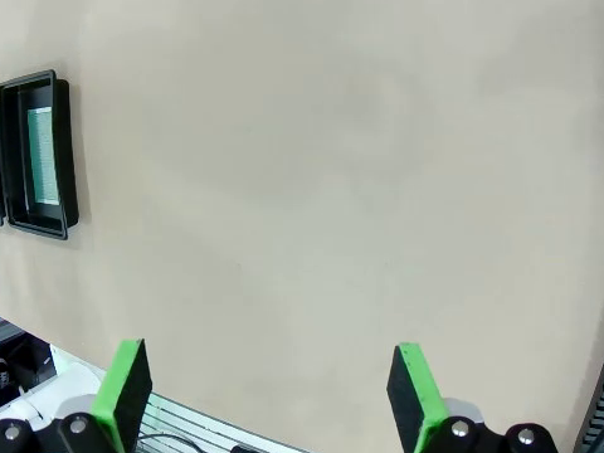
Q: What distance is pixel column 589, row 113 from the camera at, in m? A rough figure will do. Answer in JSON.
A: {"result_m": 0.24}
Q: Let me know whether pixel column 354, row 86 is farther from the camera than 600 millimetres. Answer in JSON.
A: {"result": false}
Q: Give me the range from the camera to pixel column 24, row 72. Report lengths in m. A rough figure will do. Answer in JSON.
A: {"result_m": 0.47}
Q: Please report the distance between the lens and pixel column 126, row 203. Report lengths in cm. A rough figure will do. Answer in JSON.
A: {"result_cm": 43}
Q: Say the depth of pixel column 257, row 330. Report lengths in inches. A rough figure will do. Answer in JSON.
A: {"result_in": 16}
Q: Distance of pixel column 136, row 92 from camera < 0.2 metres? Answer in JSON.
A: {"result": false}
